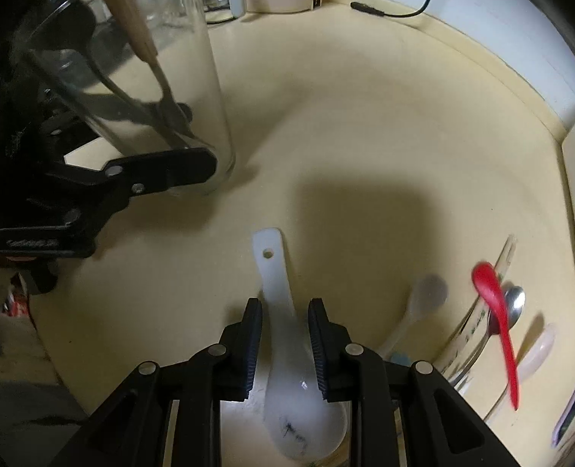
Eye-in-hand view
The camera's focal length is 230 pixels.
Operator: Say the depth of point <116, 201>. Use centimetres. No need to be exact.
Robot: 8
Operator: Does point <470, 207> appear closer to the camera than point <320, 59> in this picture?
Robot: yes
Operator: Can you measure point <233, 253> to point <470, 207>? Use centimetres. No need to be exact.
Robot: 19
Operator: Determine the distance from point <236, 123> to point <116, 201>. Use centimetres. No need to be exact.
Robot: 13
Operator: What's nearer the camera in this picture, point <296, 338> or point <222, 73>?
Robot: point <296, 338>
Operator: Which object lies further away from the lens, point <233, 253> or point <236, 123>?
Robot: point <236, 123>
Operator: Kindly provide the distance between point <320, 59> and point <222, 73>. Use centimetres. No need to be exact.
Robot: 11
